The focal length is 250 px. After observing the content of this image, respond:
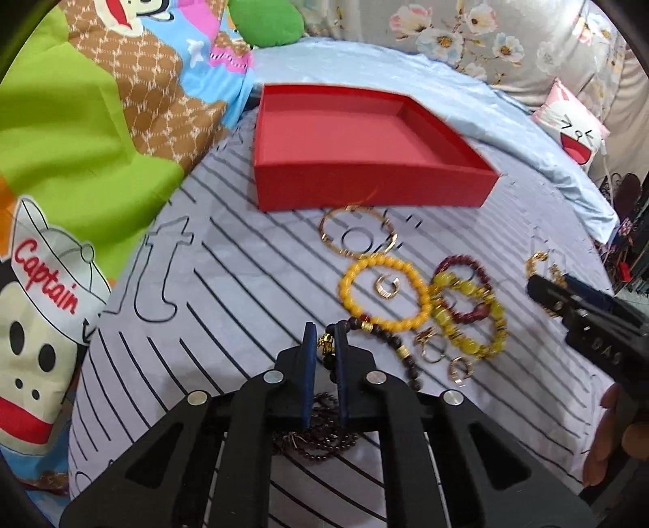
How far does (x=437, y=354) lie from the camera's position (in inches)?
5.81

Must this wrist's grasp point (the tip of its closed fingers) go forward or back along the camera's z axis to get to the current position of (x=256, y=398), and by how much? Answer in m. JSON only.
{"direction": "back", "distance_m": 0.070}

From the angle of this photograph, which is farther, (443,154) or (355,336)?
(443,154)

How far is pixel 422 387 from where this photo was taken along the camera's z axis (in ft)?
0.441

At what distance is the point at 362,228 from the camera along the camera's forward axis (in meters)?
0.204

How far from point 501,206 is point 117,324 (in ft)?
1.350

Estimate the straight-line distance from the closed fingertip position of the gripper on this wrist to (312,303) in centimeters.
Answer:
3.3

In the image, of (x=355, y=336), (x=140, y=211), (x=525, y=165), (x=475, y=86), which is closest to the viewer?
(x=355, y=336)

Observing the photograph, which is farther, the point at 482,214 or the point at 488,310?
the point at 482,214

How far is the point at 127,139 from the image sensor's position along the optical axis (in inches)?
7.07

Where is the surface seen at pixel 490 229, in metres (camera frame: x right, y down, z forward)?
(0.179, -0.038, 0.225)

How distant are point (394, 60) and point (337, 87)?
24.97 inches

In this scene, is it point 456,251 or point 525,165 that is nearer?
point 456,251

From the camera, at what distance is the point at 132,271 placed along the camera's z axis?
15.5cm

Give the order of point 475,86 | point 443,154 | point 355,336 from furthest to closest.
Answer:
1. point 475,86
2. point 443,154
3. point 355,336

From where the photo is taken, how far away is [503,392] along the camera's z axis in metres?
0.131

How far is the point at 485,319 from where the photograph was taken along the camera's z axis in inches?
6.51

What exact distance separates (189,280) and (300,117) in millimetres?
287

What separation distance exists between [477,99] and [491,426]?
0.878 m

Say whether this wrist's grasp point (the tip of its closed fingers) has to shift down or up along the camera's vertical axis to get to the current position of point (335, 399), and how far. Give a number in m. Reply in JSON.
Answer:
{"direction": "down", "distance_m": 0.042}

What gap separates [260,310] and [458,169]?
205mm

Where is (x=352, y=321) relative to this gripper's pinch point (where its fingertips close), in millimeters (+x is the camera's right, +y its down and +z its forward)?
(18, 1, 24)

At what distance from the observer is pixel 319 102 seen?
13.38 inches

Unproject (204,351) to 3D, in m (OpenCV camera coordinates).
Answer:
(-0.073, 0.053, 0.133)

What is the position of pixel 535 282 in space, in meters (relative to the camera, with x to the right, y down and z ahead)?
(0.151, 0.013, 0.131)

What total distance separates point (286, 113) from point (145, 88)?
0.214m

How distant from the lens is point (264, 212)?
0.202 metres
